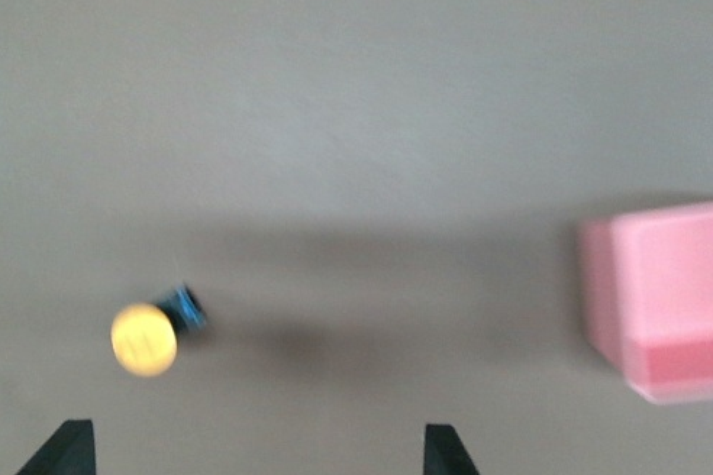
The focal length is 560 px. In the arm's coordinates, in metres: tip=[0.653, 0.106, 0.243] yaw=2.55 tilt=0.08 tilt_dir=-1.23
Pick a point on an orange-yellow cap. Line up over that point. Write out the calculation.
Orange-yellow cap: pixel (144, 339)
Going straight down, the gripper lands at: (307, 293)
Offset right in the image ≈ -0.093 m
Offset up in the image ≈ -0.013 m
Image right, in the arm's axes = (cos(yaw), sin(yaw)) = (cos(2.55), sin(2.55)) = (-0.830, 0.558)
Image up, in the arm's axes = (-sin(yaw), cos(yaw)) = (-0.558, -0.830)
Move = offset right × image right + offset up × image up = -0.093 × (-0.830, 0.558) + (-0.013) × (-0.558, -0.830) = (0.084, -0.041) m
New position = tip + move = (0.653, 0.106) + (0.084, -0.041) = (0.737, 0.065) m
Length of the move = √(0.084² + (-0.041)²) = 0.093 m
Lined up to begin with (within 0.02 m)? 0.093 ≥ 0.02, so no
